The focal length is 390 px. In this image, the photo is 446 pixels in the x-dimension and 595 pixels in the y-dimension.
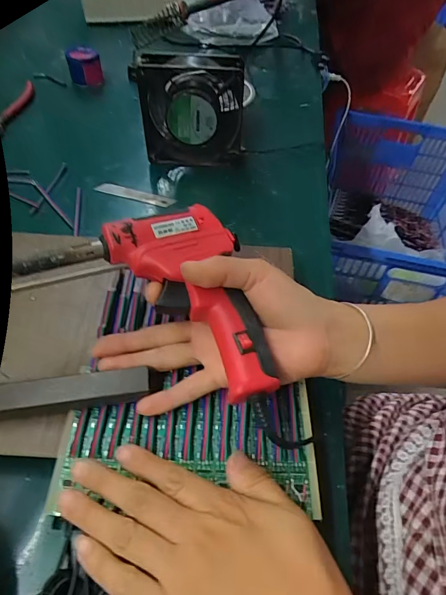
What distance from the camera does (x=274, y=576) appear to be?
0.186 meters

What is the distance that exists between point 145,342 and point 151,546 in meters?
0.127

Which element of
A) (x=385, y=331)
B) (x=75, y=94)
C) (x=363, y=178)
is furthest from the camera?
(x=363, y=178)

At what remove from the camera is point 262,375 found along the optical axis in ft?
0.777

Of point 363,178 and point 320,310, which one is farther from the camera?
point 363,178

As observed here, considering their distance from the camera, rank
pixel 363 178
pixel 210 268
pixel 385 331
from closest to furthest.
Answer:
pixel 210 268
pixel 385 331
pixel 363 178

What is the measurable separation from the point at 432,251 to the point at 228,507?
1.225 metres

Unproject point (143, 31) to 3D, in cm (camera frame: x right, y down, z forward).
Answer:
(-12.8, -42.8, 63.0)

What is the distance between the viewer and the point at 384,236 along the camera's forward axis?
103.7cm

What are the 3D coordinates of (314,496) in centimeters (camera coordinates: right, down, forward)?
(5.7, 12.4, 24.5)

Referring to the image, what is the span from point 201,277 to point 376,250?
704mm

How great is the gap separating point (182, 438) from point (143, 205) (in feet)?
0.971

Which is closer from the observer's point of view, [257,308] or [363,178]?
[257,308]

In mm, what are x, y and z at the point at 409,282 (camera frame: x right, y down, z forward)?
(440, -34, 922)

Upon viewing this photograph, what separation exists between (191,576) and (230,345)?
0.122 m

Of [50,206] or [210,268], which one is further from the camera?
[50,206]

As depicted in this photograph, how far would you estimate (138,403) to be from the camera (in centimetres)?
26.5

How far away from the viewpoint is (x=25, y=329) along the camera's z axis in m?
0.311

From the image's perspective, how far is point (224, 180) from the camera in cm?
50.2

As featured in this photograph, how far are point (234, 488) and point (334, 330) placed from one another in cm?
12.1

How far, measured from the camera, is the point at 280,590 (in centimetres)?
18.2

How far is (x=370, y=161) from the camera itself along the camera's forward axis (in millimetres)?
1300

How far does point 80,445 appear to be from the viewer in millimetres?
257
